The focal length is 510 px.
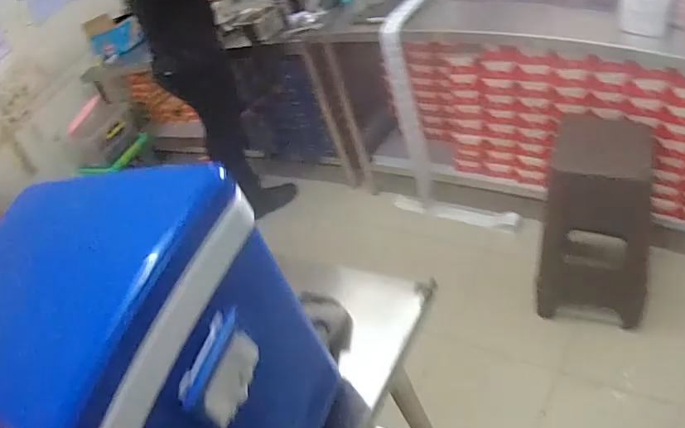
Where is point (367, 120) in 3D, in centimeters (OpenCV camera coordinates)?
(9.0, -38.7, 209.1)

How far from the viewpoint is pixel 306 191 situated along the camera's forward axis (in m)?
2.434

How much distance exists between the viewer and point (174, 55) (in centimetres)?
191.6

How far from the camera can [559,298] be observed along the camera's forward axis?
1461 millimetres

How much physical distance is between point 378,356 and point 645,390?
3.346ft

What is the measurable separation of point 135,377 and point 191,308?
0.083 m

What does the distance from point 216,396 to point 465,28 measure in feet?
4.780

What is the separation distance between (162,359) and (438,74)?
161.0 cm

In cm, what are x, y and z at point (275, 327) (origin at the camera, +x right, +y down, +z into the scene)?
(-7.3, 11.7, 53.4)

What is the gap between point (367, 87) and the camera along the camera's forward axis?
6.574 ft

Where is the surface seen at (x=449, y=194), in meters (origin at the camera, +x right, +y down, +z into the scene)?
(0.420, -0.081, 1.994)

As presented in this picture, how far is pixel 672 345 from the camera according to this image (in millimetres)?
1284

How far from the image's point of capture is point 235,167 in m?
2.376

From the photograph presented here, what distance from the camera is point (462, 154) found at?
1896mm

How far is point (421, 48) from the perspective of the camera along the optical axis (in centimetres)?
181.7

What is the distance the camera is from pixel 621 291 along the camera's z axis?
1.335 m
